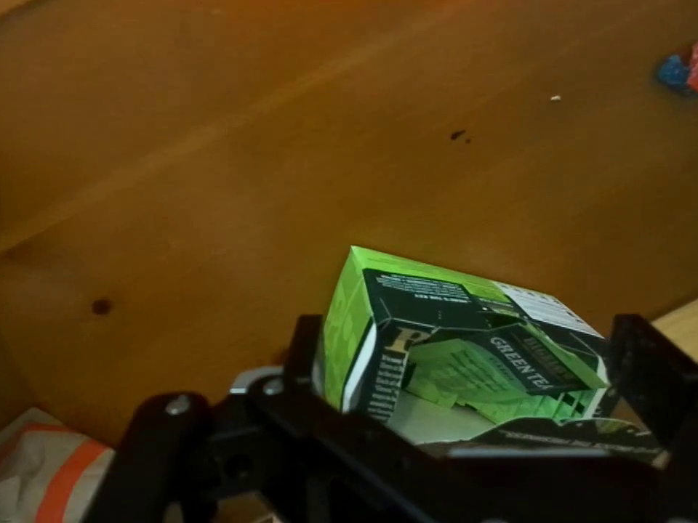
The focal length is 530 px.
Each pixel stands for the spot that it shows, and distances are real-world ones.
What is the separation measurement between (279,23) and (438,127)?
3.55 inches

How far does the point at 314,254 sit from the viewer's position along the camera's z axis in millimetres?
287

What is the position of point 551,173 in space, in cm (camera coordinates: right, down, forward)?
(11.0, -4.8, 28.7)

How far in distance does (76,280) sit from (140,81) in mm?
106

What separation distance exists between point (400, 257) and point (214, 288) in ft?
0.33

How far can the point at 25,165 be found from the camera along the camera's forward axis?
250 millimetres

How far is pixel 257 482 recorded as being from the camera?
0.383 feet

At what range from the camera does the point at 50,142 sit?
0.25 m

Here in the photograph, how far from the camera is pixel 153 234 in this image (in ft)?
0.89

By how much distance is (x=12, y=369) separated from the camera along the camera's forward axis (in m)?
0.29

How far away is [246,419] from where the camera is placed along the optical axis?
113 mm

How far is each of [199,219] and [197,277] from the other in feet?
0.11

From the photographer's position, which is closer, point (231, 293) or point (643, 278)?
point (231, 293)

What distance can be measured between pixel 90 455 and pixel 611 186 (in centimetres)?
31.7

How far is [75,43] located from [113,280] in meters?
0.11

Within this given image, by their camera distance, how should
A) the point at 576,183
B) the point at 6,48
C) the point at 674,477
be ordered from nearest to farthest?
the point at 674,477, the point at 6,48, the point at 576,183

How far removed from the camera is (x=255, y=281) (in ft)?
0.95

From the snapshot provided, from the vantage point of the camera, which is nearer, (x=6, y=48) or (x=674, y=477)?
(x=674, y=477)

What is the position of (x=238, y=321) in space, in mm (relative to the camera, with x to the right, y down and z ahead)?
(-60, 33, 296)

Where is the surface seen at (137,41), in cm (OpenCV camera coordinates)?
(-9.2, -9.6, 23.6)

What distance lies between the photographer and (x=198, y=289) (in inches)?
11.25

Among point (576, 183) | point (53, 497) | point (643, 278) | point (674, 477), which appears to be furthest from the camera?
point (643, 278)

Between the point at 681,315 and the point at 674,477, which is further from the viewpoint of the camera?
the point at 681,315
